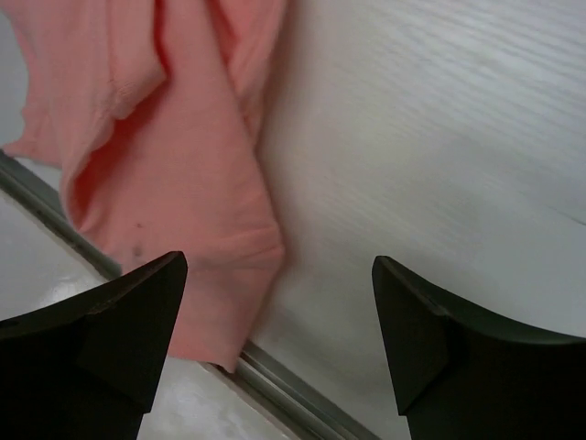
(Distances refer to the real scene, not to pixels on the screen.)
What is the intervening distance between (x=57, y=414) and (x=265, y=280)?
0.131 metres

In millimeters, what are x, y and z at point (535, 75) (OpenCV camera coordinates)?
(106, -66, 155)

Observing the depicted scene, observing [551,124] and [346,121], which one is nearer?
[551,124]

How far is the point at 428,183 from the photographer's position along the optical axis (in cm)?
17.8

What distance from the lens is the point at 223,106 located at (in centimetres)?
16.7

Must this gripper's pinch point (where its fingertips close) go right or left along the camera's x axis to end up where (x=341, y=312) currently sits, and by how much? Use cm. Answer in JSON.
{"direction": "right", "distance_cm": 3.4}

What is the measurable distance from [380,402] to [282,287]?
8.6 centimetres

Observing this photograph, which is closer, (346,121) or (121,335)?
(121,335)

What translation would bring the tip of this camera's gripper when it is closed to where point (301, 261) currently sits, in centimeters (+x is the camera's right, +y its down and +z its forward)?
(1.1, 0.4, 5.9)

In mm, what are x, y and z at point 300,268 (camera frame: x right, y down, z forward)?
(4, 25, 209)

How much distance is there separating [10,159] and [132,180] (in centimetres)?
18.4

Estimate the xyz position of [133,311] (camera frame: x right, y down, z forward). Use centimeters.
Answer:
(-4.7, 2.5, 10.5)

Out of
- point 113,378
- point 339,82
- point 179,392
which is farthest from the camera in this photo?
point 179,392

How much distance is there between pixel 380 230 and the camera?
0.189m

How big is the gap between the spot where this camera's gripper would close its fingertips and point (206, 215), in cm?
5.4

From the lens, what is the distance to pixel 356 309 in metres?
0.200

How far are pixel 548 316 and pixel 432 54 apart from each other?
0.135 meters

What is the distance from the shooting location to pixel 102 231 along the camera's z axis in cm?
21.0

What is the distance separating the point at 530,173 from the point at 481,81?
0.048 metres

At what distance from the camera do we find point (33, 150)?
27.7 centimetres

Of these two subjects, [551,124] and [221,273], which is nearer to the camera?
[551,124]

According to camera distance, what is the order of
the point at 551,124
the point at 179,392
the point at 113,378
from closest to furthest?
the point at 113,378, the point at 551,124, the point at 179,392

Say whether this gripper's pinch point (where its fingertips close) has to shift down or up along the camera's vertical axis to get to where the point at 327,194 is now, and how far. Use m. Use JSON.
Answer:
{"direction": "up", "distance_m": 0.033}

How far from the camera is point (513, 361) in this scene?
0.057 m

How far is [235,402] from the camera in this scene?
0.770 ft

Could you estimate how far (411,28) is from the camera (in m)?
0.170

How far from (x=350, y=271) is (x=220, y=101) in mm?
111
